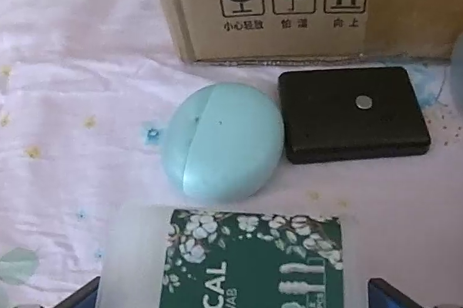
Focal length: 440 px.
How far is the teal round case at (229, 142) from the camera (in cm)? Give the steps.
Actual size: about 5.3 cm
Edge pixels: (160, 145), (283, 140)
Size in pixels = sqrt((283 - 160)^2 + (145 - 140)^2) = 123 px
Depth = focal length * actual size / size in pixels = 440 * 5.3 / 123 = 19.0 cm
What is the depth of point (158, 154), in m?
0.20
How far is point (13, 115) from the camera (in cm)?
22.2
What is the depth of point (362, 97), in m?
0.20
